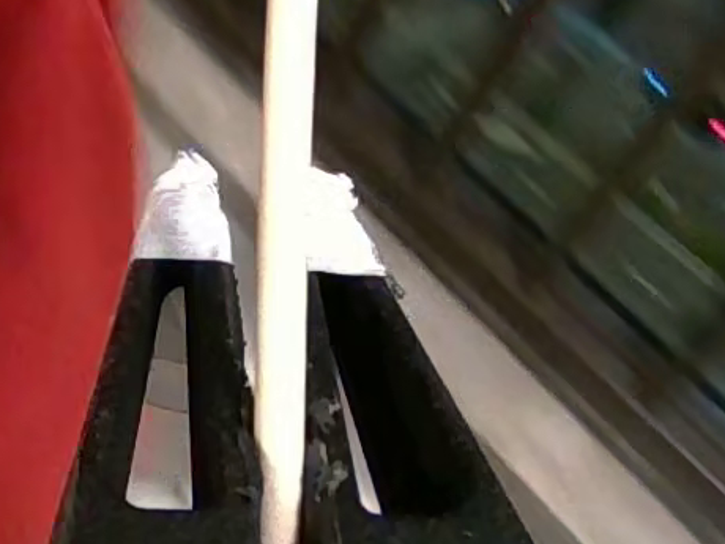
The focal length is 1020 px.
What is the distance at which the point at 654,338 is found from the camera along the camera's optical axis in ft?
2.830

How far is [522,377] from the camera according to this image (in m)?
0.898

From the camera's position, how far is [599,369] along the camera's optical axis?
875mm

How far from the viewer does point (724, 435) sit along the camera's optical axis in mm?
848

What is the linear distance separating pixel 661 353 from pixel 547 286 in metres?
0.101

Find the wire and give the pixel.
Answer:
(289, 57)

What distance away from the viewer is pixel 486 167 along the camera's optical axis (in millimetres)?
900

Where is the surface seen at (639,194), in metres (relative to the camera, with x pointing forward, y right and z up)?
(0.844, 0.208, 0.062)

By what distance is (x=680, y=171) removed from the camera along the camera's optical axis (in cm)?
82.5

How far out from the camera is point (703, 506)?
32.76 inches

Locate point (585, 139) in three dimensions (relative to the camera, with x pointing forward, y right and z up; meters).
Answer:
(0.863, 0.173, 0.108)

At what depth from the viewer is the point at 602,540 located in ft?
2.711
